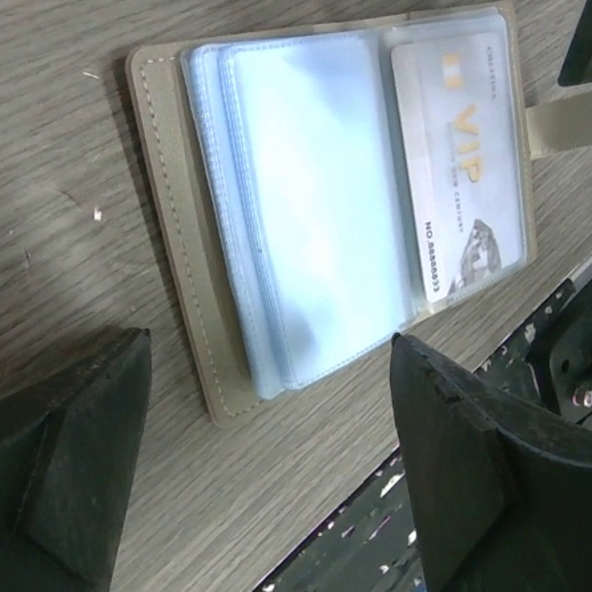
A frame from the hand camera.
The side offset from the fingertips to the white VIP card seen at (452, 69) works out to 0.062 meters right.
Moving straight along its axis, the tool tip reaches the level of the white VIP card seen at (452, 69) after 0.096 meters.
